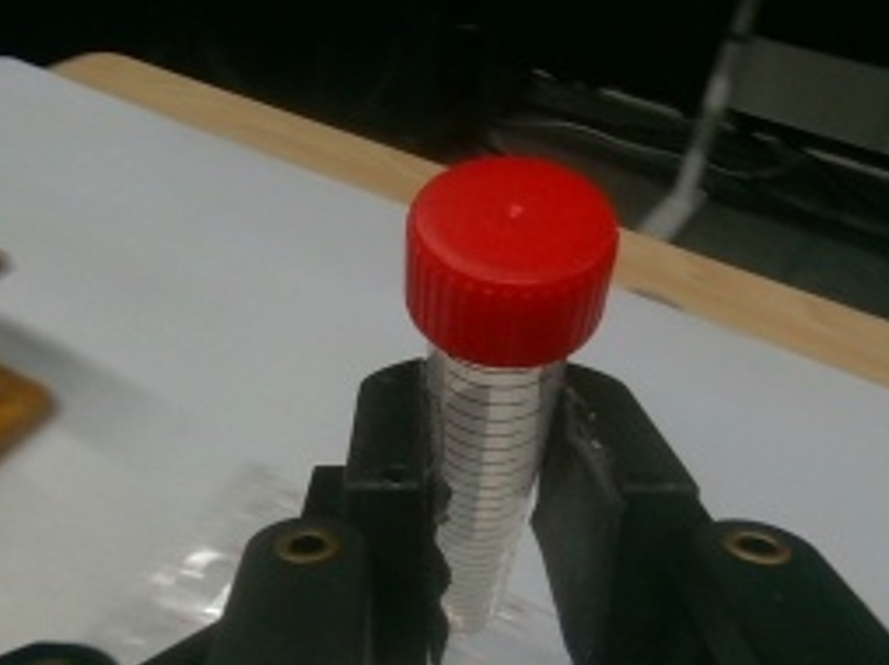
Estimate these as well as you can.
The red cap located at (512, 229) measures 16 mm across.
